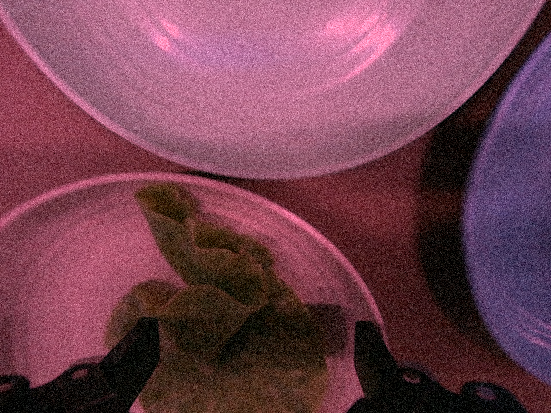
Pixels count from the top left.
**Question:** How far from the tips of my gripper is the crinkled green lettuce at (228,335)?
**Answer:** approximately 23 mm

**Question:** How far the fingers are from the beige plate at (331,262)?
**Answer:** approximately 58 mm

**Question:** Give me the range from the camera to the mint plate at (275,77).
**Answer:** approximately 135 mm

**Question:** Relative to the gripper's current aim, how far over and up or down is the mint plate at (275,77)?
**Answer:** 9 mm right and 118 mm up

